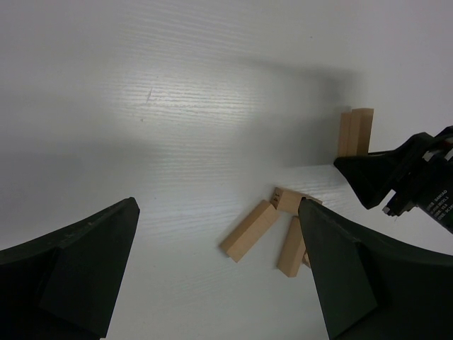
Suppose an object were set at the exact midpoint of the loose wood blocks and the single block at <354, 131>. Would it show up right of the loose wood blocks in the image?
Yes

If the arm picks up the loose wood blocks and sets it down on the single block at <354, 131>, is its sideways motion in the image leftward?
No

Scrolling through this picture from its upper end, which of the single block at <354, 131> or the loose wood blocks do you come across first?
The single block

